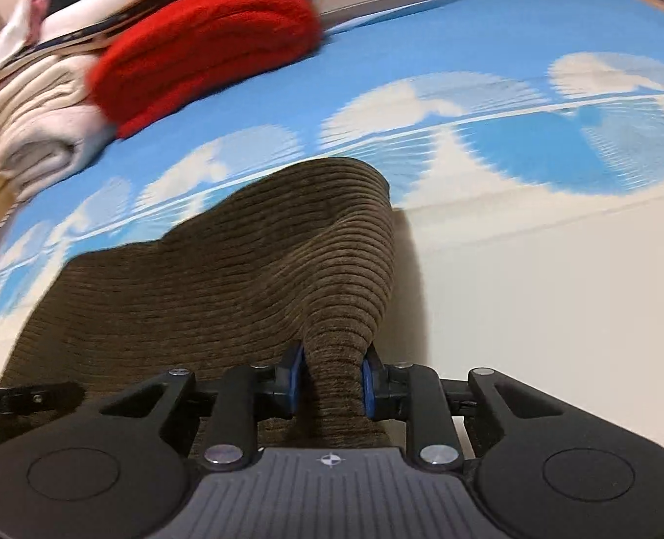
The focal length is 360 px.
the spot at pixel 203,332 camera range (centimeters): 20.4
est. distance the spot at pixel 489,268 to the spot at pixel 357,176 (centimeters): 11.2
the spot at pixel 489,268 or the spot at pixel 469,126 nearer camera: spot at pixel 489,268
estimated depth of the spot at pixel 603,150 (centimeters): 26.2
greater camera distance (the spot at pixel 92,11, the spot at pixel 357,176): spot at pixel 92,11
